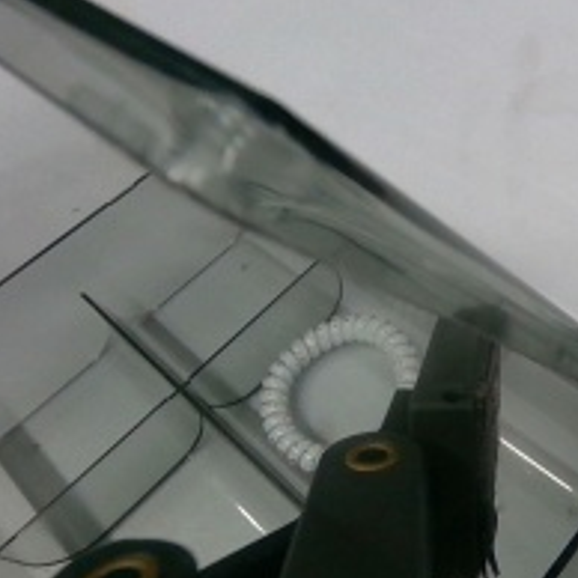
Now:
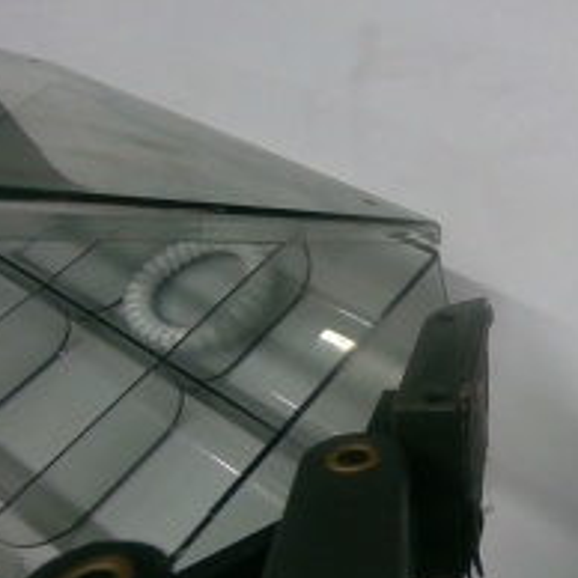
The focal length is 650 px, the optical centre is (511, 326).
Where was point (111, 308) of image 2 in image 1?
[245, 401]
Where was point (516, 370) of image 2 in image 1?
out of view
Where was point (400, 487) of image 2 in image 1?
on the gripper
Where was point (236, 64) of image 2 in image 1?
[382, 85]
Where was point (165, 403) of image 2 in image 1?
hidden
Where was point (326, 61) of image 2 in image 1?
[482, 87]
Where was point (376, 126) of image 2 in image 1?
[542, 181]
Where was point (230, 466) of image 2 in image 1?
out of view
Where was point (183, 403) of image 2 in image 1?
hidden
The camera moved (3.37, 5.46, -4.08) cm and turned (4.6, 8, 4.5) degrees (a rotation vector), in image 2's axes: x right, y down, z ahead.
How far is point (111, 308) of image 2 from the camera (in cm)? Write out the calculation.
Match in image 1: (245, 401)
Lens distortion: small
Corrected for the turn = (245, 401) rotated by (-4.6, -8, -4.5) degrees = (137, 488)
Shift in y = 488 - 308 = 180 px
Pixels from centre = 488 - 326 = 162 px
Depth = (focal length * move down - pixels from centre * move ahead) / shift = (650 * 5.46 - 162 * (-4.08)) / 180 = (3549 - (-660.96)) / 180 = 4209.96 / 180 = 23.4 cm
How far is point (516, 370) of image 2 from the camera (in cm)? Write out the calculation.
Match in image 1: out of view, so can't triangulate
Estimated depth ~ 21.0 cm
